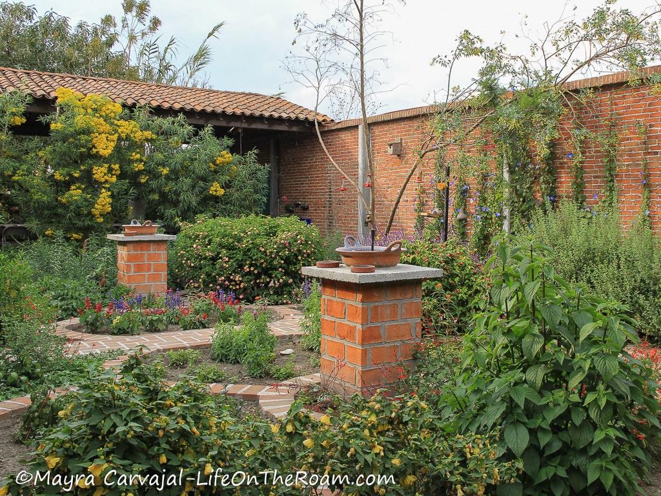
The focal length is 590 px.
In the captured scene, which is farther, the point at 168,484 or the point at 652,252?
the point at 652,252

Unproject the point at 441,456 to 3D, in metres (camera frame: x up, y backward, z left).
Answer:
(-0.78, -2.21, -0.42)

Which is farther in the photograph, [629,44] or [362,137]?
[362,137]

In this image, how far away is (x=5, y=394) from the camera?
373 cm

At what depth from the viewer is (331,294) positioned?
11.8ft

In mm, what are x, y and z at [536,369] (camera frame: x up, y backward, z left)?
(-483, -2338, -819)

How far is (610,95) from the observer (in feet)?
24.6

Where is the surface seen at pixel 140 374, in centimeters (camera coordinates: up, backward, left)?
(-48, -225, 73)

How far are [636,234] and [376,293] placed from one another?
13.7 feet

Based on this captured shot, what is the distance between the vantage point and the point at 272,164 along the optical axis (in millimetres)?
14094

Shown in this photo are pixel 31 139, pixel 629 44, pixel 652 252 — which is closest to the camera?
pixel 652 252

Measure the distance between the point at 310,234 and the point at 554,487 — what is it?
6570mm

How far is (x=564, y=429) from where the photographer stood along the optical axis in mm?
2383

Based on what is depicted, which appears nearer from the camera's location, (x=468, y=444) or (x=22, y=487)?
(x=22, y=487)

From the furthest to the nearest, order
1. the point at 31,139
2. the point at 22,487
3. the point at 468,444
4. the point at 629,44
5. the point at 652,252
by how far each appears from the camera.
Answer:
the point at 31,139, the point at 629,44, the point at 652,252, the point at 468,444, the point at 22,487

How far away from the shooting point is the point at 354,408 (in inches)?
93.8

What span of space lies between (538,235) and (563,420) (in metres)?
4.52

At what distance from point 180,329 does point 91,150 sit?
5413 millimetres

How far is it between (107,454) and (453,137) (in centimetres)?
816

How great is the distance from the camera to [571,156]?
7.81m

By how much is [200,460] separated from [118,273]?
6038 millimetres

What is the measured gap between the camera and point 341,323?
3.51 meters

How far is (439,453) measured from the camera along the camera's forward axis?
2.22 meters
